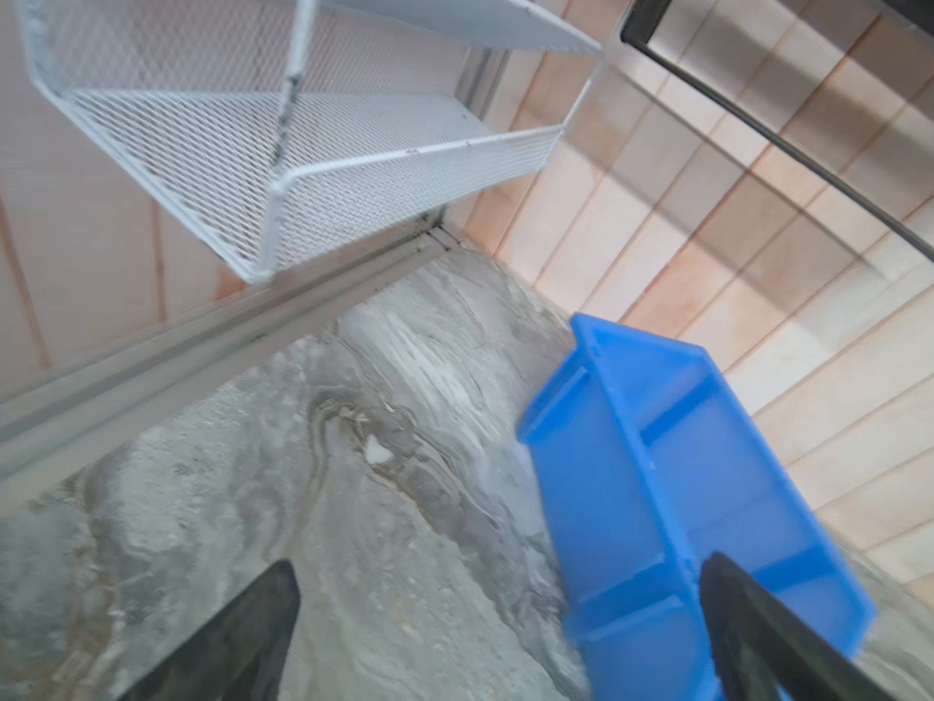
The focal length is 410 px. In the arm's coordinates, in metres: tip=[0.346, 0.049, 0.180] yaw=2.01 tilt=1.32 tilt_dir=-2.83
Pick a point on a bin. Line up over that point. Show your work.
Bin: at (682, 478)
Spot straight below the gripper: below the image
Gap right in the image ≈ 0.250 m
Gap up in the image ≈ 0.156 m
Image right, in the arm's axes = (cos(yaw), sin(yaw)) = (cos(2.01), sin(2.01)) = (-0.425, 0.905)
Image up, in the arm's axes = (-sin(yaw), cos(yaw)) = (-0.905, -0.425)
Move = gap right × image right + gap up × image up = 0.250 × (-0.425, 0.905) + 0.156 × (-0.905, -0.425) = (-0.247, 0.160) m
Target = tip + move = (0.346, 0.049) + (-0.247, 0.160) = (0.099, 0.209) m
Distance to move = √((-0.247)² + 0.160²) = 0.294 m
Lined up before the move (within 0.02 m)? 0.294 ≥ 0.02, so no
